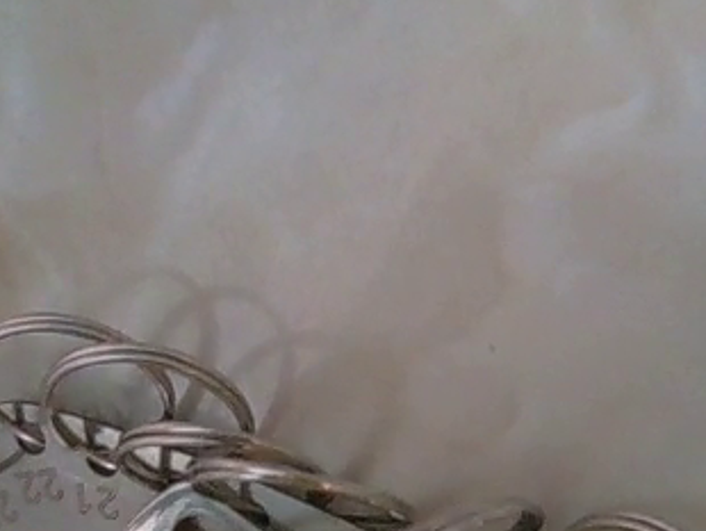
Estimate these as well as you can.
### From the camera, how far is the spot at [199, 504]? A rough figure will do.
The camera is 10 centimetres from the spot at [199, 504].

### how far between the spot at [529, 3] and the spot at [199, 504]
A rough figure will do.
Around 6 centimetres, point to point.

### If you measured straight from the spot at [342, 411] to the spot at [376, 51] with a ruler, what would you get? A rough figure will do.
Estimated: 4 centimetres.

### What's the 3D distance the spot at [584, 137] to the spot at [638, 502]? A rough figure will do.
Just about 4 centimetres.

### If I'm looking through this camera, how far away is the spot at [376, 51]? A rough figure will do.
I'd say 9 centimetres.

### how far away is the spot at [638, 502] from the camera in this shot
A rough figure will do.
Roughly 9 centimetres from the viewpoint.

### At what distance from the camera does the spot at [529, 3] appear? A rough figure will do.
That's 8 centimetres.

